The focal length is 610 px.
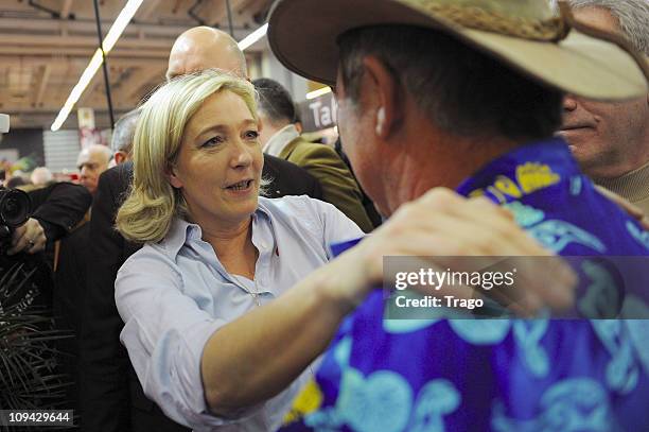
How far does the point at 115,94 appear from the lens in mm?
1831

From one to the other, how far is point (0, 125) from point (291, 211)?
0.64 meters

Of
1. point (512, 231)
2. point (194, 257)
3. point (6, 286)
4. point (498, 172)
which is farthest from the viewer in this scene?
point (6, 286)

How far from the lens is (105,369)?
1.31 metres

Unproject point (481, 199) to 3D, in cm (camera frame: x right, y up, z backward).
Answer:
(13, 1, -50)

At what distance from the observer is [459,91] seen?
574 millimetres

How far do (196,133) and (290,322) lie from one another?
0.59 m

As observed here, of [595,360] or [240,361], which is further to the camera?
[240,361]

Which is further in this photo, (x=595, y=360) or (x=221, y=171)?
(x=221, y=171)

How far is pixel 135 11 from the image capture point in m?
2.77

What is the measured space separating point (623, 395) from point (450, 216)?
254 mm

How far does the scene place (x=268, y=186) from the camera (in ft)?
5.07

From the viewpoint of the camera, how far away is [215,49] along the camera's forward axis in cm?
169

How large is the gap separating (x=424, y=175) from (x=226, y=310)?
0.52 meters

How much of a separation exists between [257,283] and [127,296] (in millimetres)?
215

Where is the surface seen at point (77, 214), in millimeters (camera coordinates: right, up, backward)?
(-746, 3, -1842)

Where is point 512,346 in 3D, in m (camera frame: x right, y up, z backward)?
(0.16, -0.11, -0.51)

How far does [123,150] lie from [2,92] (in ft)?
1.99

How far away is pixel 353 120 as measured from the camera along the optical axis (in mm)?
635

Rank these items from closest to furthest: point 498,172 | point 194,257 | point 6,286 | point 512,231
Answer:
point 512,231 < point 498,172 < point 194,257 < point 6,286

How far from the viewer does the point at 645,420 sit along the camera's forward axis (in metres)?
0.57

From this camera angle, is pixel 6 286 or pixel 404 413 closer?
pixel 404 413

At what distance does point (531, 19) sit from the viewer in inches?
22.3
